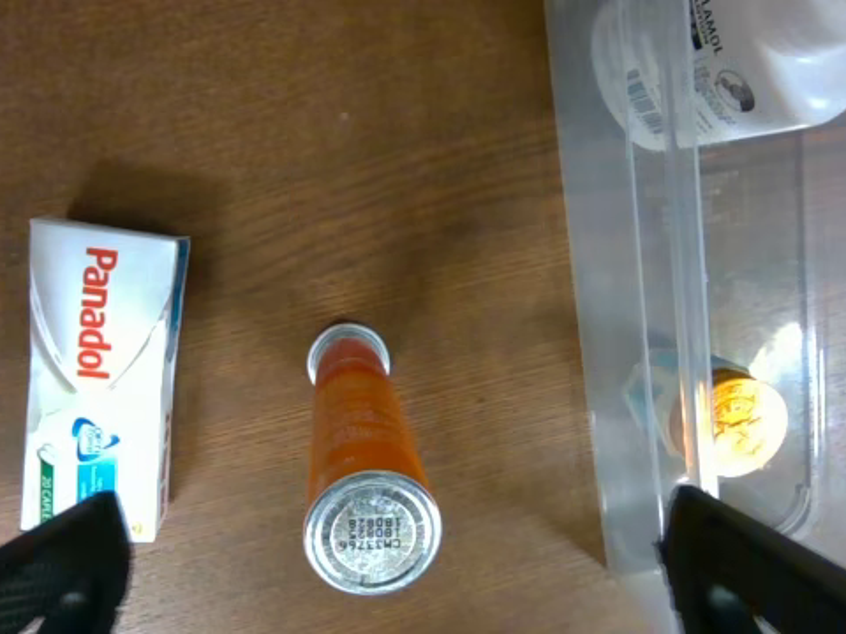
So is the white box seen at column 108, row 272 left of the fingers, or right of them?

Left.

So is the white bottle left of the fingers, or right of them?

Right.

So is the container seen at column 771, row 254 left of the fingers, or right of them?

Right.

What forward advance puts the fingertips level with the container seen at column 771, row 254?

About 18 cm.

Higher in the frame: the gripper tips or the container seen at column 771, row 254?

The container seen at column 771, row 254.

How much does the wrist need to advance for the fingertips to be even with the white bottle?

About 9 cm.

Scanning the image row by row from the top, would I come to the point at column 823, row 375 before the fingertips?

Yes.

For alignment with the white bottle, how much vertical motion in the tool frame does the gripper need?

7 cm up.

